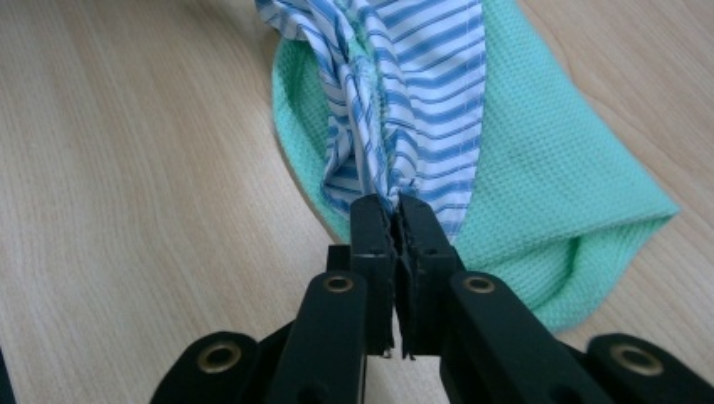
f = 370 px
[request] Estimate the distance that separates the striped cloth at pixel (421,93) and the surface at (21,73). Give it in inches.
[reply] It comes to 6.4 inches.
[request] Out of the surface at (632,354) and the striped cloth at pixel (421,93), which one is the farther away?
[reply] The striped cloth at pixel (421,93), by depth.
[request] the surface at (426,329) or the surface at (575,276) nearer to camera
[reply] It's the surface at (426,329).
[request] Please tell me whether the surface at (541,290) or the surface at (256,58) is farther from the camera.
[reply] Farther: the surface at (256,58)
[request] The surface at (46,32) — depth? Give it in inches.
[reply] 6.1 inches from the camera.
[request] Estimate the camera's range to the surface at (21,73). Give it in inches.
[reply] 5.8 inches from the camera.
